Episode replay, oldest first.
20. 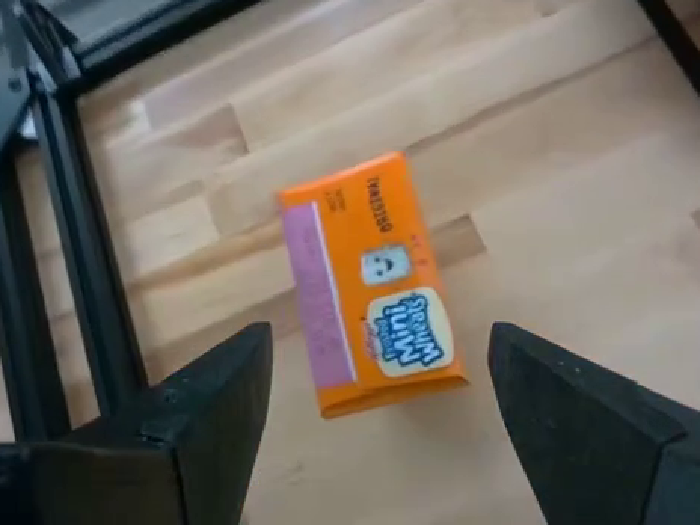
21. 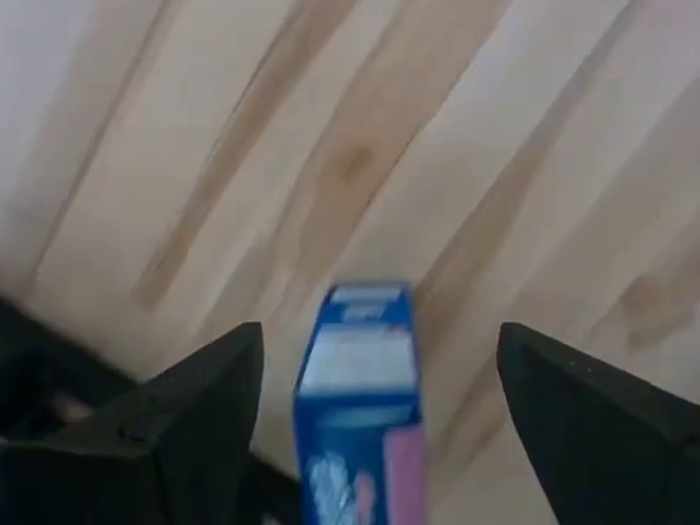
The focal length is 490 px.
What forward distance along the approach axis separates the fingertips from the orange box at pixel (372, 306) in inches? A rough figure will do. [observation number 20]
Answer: The gripper's remaining advance to be level with the orange box at pixel (372, 306) is 1 inch.
